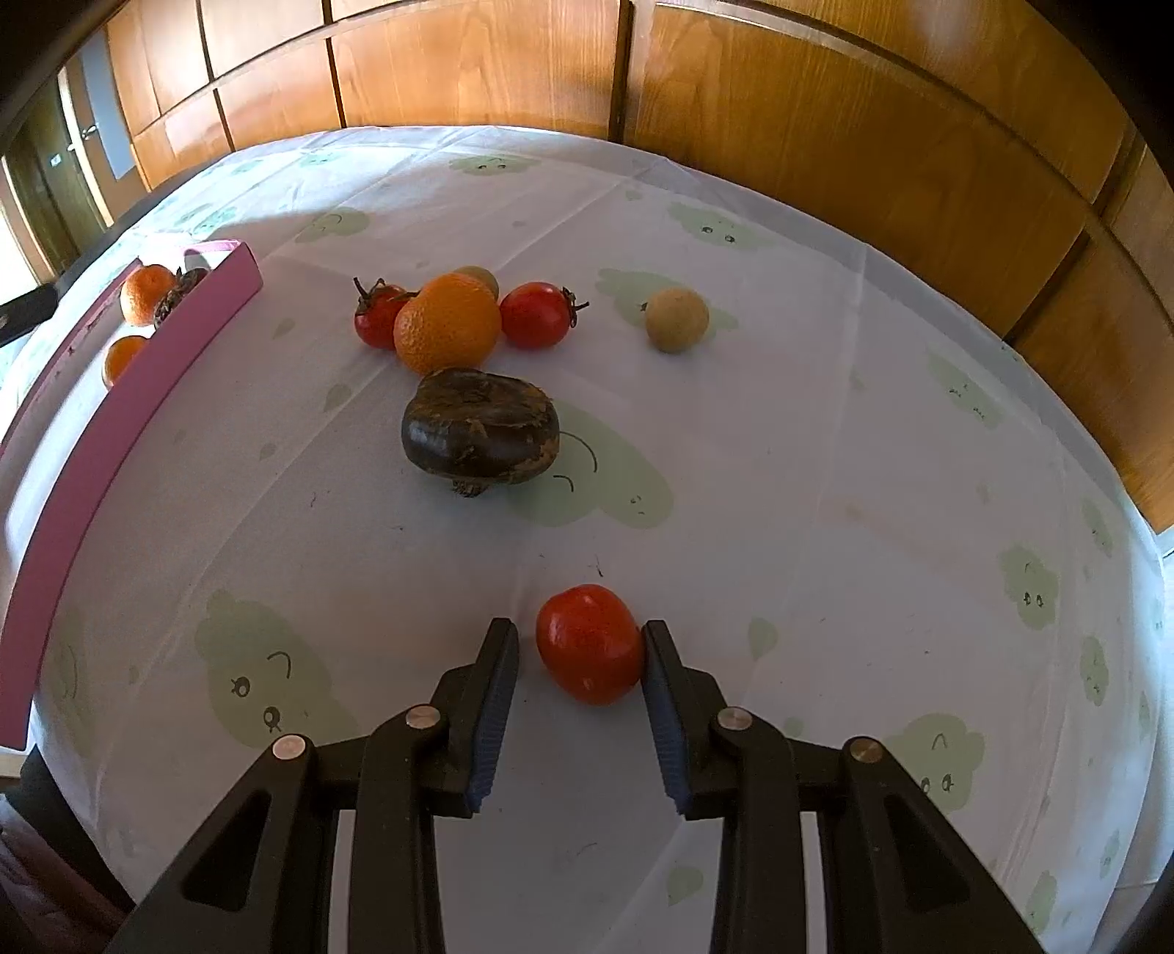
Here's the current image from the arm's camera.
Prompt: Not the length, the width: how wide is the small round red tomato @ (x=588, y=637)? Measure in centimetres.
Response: 2.5 cm

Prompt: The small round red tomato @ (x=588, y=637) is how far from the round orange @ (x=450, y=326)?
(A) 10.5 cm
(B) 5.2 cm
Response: (A) 10.5 cm

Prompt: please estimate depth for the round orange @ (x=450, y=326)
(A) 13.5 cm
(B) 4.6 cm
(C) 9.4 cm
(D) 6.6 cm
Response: (A) 13.5 cm

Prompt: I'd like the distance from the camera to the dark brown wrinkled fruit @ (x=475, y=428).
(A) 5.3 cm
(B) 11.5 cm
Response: (B) 11.5 cm

